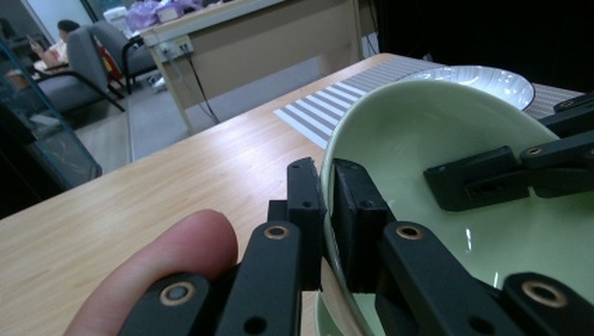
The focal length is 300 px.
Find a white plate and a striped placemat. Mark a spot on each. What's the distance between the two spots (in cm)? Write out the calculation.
White plate: pixel (498, 81), depth ≈ 41.9 cm
Striped placemat: pixel (314, 114), depth ≈ 51.4 cm
Gap across the image ≈ 25.2 cm
Depth gap = 51.4 - 41.9 = 9.5 cm
Straight-line distance = √(gap across the image² + depth gap²) = √(25.2² + 9.5²) = 26.9 cm
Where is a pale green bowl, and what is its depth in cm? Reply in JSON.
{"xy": [422, 123], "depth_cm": 14.6}
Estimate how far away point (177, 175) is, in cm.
46.2
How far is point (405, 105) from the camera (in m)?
0.139
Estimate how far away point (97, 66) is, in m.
2.641
